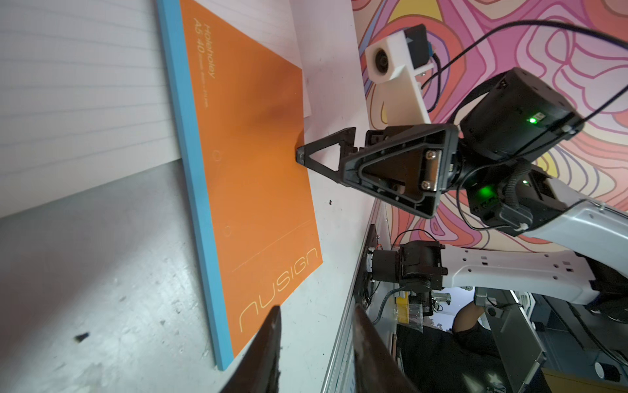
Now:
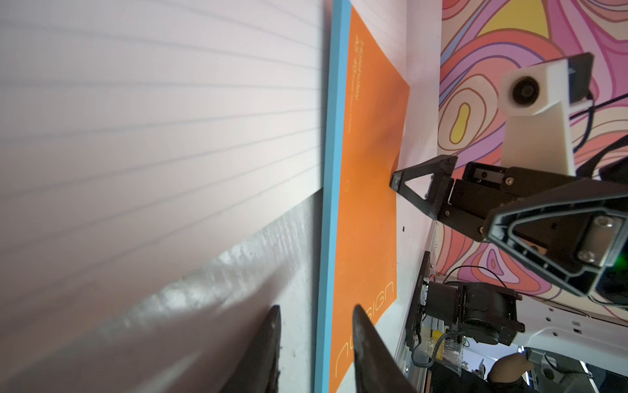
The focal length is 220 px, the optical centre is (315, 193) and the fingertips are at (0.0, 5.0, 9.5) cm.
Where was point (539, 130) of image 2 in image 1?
[399, 92]
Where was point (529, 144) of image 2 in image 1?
[397, 106]
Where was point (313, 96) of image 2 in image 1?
[150, 74]
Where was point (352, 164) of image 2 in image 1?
[221, 136]
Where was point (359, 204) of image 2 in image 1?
[247, 175]
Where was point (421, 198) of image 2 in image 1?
[330, 169]
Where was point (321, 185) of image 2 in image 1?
[179, 155]
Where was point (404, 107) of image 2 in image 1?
[298, 87]
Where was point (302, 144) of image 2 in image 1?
[142, 116]
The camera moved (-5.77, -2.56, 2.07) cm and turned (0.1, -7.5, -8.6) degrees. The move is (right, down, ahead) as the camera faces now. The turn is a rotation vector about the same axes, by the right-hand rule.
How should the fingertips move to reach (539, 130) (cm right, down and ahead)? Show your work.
Same point in image 1: (399, 92)
Lens distortion: small
With the camera's turn undone = (399, 92) rotated by (-0.1, 7.5, 8.6) degrees = (449, 103)
Shift in x = 449 - 539 = -90 px
Pixels from centre = 449 - 315 = 134 px
Depth = (focal length * move right - pixels from centre * move ahead) / shift = (220 * (-5.77) - 134 * 2.07) / (-90) = (-1269.4 - 277.38) / (-90) = -1546.78 / (-90) = 17.2 cm
Right of the camera: about 17.6 cm
Down from the camera: about -4.6 cm
From the fingertips = (right, down, depth) - fingertips = (17.6, -4.6, 17.2) - (0.0, 5.0, 9.5) = (17.6, -9.6, 7.7) cm
Between the fingers? no
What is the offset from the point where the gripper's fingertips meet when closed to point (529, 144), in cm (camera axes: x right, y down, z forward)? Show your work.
Same point in image 1: (397, 106)
Lens distortion: small
With the camera's turn undone = (397, 106) rotated by (-0.1, 7.5, 8.6) degrees = (445, 117)
Shift in x = 445 - 529 = -84 px
Pixels from centre = 445 - 315 = 130 px
Depth = (focal length * move right - pixels from centre * move ahead) / shift = (220 * (-5.77) - 130 * 2.07) / (-84) = (-1269.4 - 269.1) / (-84) = -1538.5 / (-84) = 18.3 cm
Right of the camera: about 17.9 cm
Down from the camera: about -3.8 cm
From the fingertips = (right, down, depth) - fingertips = (17.9, -3.8, 18.3) - (0.0, 5.0, 9.5) = (17.9, -8.8, 8.8) cm
Between the fingers? no
